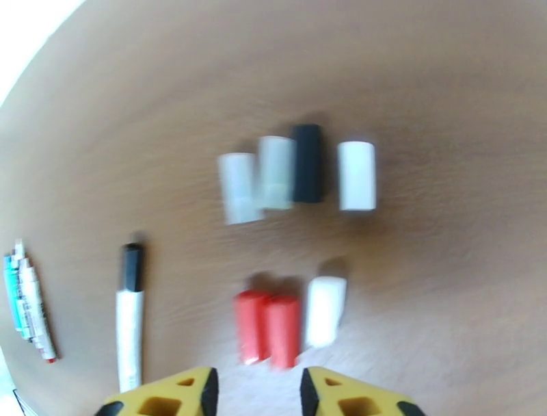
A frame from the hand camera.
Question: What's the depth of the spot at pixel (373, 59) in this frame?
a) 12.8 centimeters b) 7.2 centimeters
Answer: a)

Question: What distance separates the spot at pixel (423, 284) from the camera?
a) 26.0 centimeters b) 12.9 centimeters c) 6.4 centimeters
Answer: b)

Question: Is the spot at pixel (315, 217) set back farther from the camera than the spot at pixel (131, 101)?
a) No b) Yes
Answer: a)

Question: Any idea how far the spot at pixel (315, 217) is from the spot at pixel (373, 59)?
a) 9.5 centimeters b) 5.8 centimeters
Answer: a)

